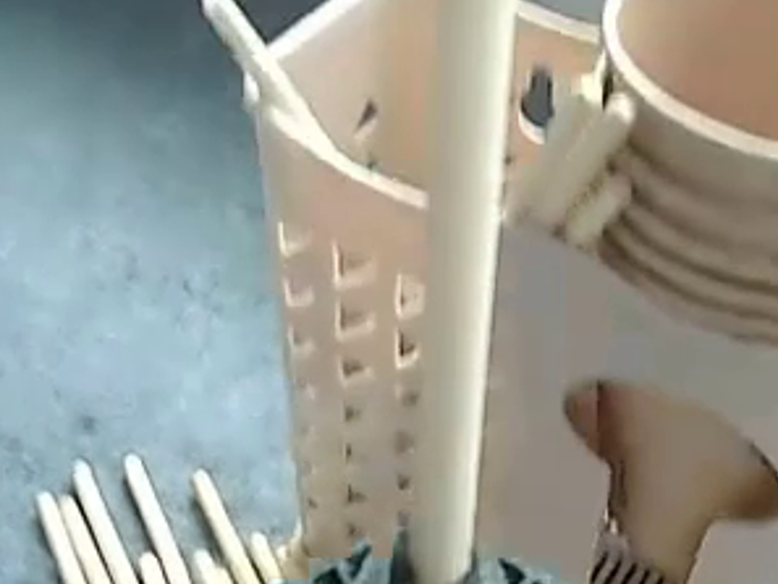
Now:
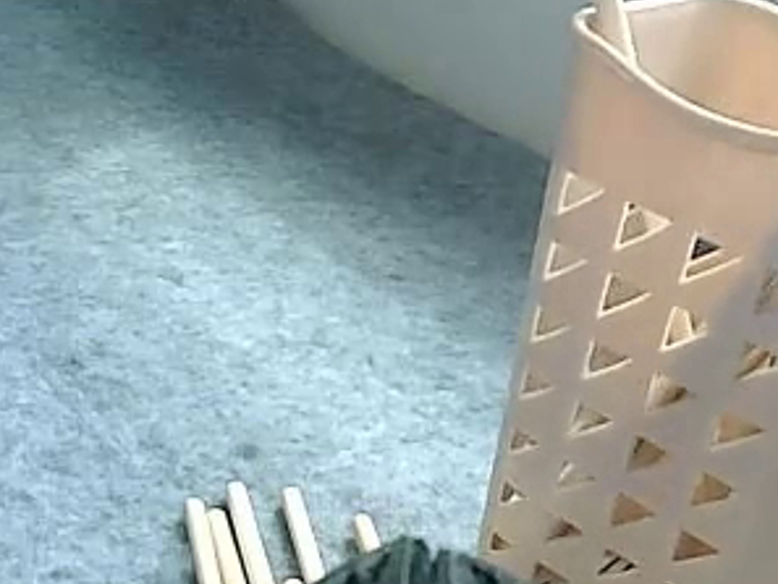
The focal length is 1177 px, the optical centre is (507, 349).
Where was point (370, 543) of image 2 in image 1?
[208, 496]
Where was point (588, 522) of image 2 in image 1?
[375, 491]
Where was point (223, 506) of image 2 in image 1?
[72, 492]
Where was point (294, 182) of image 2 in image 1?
[85, 79]
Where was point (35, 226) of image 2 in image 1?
out of view
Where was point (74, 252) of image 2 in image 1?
out of view
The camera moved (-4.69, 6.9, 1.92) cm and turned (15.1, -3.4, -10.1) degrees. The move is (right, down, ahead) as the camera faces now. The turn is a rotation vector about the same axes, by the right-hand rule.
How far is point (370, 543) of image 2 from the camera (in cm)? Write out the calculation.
In image 1: (208, 496)
Lens distortion: small
With the camera's turn undone = (208, 496) rotated by (-15.1, 3.4, 10.1) degrees = (214, 770)
Parallax in y = 770 - 543 = 227 px
Pixels from centre = 770 - 349 = 421 px
Depth = (focal length * move down - pixels from centre * move ahead) / parallax = (1177 * 6.9 - 421 * 1.92) / 227 = (8121.3 - 808.32) / 227 = 7312.98 / 227 = 32.2 cm
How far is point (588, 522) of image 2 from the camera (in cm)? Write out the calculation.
In image 1: (375, 491)
Lens distortion: small
With the camera's turn undone = (375, 491) rotated by (-15.1, 3.4, 10.1) degrees = (386, 799)
Parallax in y = 799 - 522 = 277 px
Pixels from centre = 799 - 349 = 450 px
Depth = (focal length * move down - pixels from centre * move ahead) / parallax = (1177 * 6.9 - 450 * 1.92) / 277 = (8121.3 - 864) / 277 = 7257.3 / 277 = 26.2 cm
